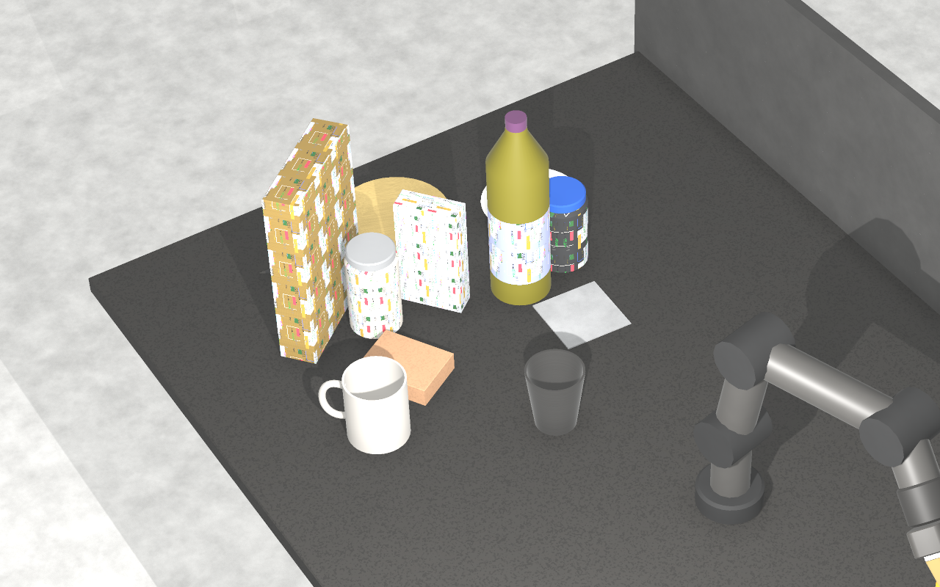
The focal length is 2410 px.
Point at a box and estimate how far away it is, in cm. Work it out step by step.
Location: (311, 238)
Edges: (302, 134), (322, 351)
Apparent size = sqrt((322 - 302)^2 + (351 - 134)^2) = 218 px
Actual size ≈ 31.7 cm
Depth = focal length * actual size / apparent size = 2410 * 31.7 / 218 = 350.4 cm
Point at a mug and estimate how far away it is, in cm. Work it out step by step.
Location: (373, 404)
Edges: (348, 366), (403, 444)
Apparent size = sqrt((403 - 348)^2 + (444 - 366)^2) = 95 px
Actual size ≈ 12.9 cm
Depth = focal length * actual size / apparent size = 2410 * 12.9 / 95 = 327.3 cm
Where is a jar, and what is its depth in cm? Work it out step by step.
Location: (373, 285)
Edges: (369, 232), (377, 338)
Apparent size = sqrt((377 - 369)^2 + (338 - 232)^2) = 106 px
Actual size ≈ 15.6 cm
Depth = focal length * actual size / apparent size = 2410 * 15.6 / 106 = 354.7 cm
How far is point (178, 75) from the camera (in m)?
5.04
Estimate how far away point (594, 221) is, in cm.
360.4
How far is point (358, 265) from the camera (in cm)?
334.1
